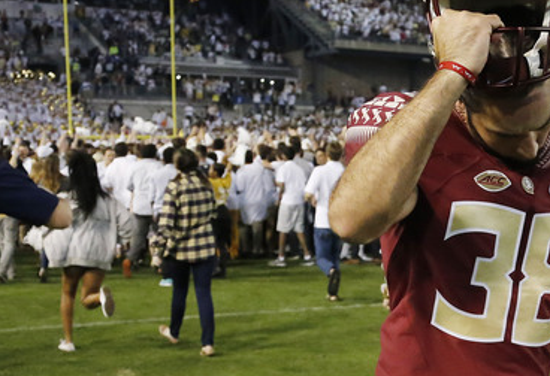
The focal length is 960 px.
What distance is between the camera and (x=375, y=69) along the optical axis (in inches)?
2038

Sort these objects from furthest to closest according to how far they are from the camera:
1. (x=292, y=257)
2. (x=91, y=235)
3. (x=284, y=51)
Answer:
(x=284, y=51), (x=292, y=257), (x=91, y=235)

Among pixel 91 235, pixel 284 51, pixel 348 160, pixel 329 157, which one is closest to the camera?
pixel 348 160

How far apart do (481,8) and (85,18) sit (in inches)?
1780

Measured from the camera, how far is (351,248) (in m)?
16.4

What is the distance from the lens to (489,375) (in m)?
2.20

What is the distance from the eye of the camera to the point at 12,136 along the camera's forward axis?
24.3 metres

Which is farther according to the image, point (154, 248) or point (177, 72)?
point (177, 72)

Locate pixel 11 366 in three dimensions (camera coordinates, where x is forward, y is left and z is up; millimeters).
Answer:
(8377, 2255, -1535)

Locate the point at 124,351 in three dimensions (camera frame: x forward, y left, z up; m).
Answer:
(8.97, 1.39, -1.52)

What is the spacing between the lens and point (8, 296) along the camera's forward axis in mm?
12272

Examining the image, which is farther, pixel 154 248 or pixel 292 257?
pixel 292 257

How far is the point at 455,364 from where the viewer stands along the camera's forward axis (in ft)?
7.22

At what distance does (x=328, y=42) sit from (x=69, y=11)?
12161 millimetres

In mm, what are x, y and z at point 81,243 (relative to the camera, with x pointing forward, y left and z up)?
(8794, 1731, -508)

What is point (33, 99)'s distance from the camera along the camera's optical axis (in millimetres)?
35513

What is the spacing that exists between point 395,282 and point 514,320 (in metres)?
0.30

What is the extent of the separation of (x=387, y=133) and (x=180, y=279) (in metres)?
7.35

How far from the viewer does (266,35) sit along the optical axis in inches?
2087

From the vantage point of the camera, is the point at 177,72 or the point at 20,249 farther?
the point at 177,72

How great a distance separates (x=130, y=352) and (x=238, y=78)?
125 feet

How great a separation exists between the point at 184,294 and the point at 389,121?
294 inches

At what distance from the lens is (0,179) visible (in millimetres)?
4351
